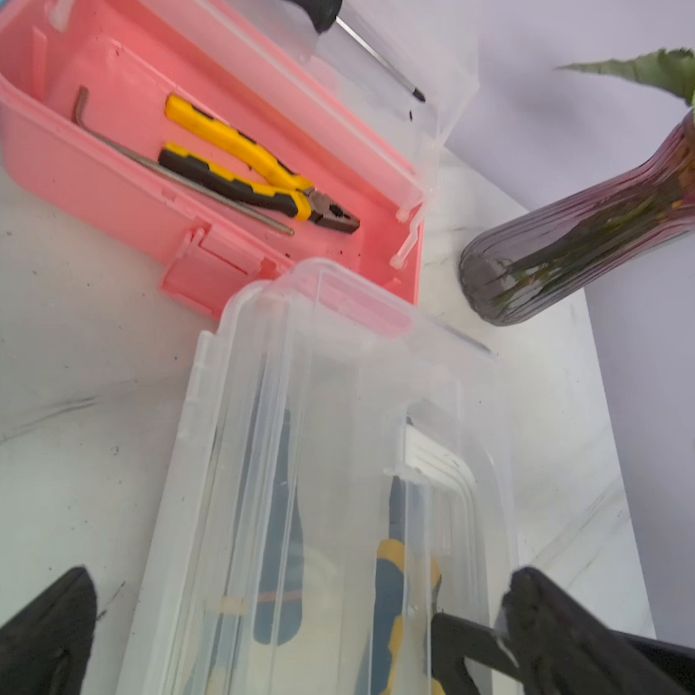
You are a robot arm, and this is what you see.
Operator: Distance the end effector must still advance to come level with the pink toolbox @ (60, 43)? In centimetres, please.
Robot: 23.8 centimeters
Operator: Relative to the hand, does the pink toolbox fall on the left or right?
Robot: left
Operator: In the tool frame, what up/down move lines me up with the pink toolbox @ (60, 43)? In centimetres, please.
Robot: up: 13.3 centimeters
